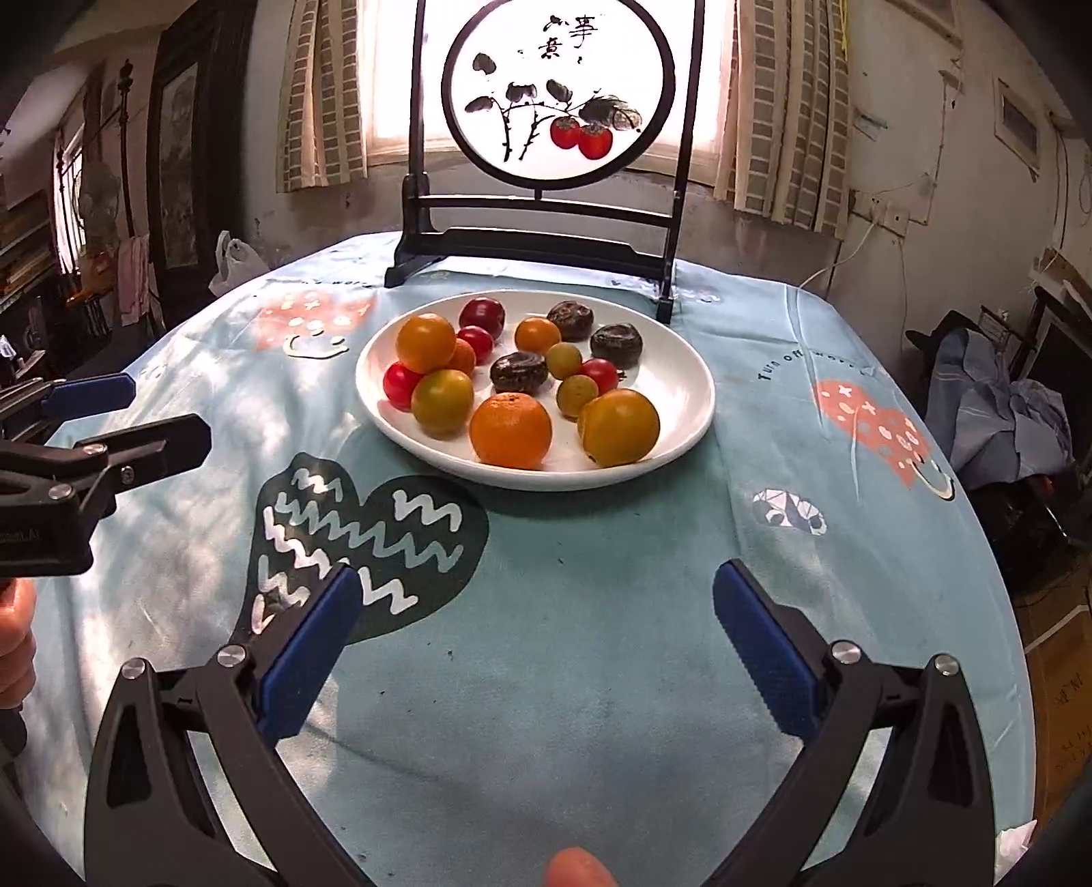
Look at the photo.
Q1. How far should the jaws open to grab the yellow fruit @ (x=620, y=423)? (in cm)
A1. 4.1cm

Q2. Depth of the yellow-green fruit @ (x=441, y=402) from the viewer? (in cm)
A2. 24.3cm

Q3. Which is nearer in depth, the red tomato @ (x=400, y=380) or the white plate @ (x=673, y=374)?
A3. the red tomato

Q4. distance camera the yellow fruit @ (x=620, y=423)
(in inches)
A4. 7.9in

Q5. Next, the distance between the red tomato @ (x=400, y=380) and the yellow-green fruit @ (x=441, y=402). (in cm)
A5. 4.2cm

